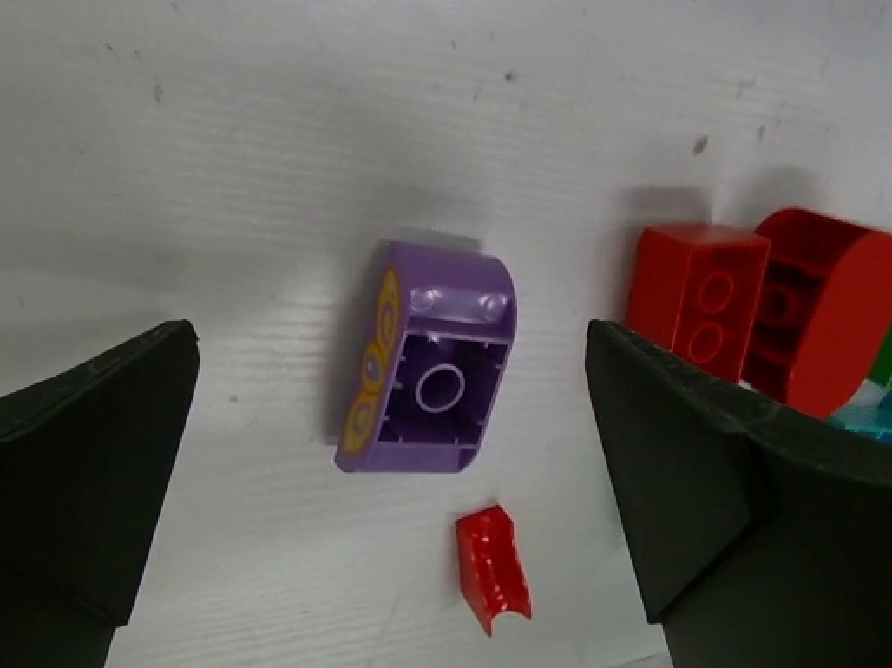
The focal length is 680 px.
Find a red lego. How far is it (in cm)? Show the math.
Position in the image: (495, 585)
Edges: (477, 513), (500, 611)
Size in pixels = sqrt((500 - 477)^2 + (611 - 513)^2) = 101 px
True size ≈ 3.1 cm
Distance = focal length * true size / size in pixels = 680 * 3.1 / 101 = 20.9 cm
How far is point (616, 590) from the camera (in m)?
0.256
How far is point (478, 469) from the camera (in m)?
0.211
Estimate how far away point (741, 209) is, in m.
0.220
